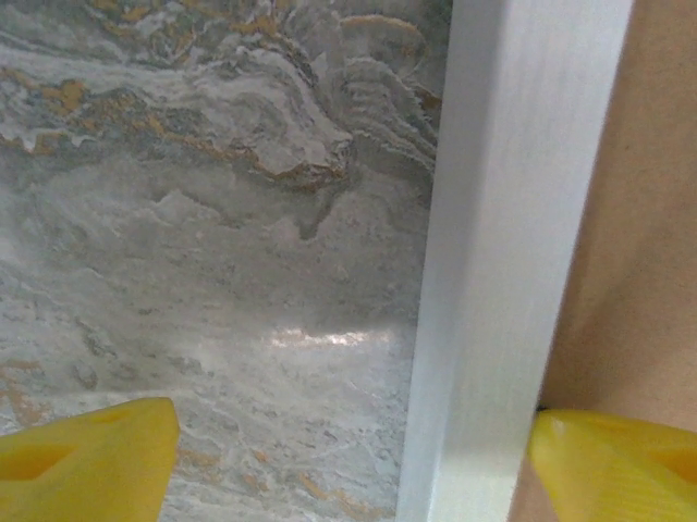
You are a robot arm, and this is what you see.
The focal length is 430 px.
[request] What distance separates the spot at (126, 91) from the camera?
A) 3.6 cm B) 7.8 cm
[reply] B
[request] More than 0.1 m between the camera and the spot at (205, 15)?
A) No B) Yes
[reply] A
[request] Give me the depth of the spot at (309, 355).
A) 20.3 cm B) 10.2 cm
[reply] B
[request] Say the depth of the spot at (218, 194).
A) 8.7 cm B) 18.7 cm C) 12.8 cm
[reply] A
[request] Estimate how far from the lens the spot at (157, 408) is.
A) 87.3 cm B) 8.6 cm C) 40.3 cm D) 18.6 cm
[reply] B
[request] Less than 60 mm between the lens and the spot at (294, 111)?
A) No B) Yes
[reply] A
